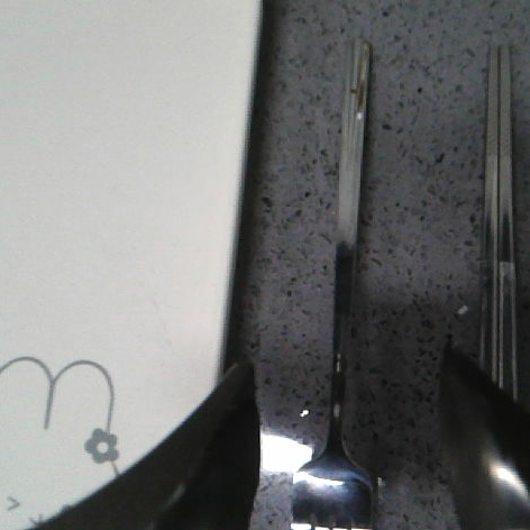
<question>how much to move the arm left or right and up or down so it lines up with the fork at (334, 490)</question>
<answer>0.5 centimetres left, 5.6 centimetres down.</answer>
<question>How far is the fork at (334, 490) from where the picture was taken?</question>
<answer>Roughly 16.6 centimetres.</answer>
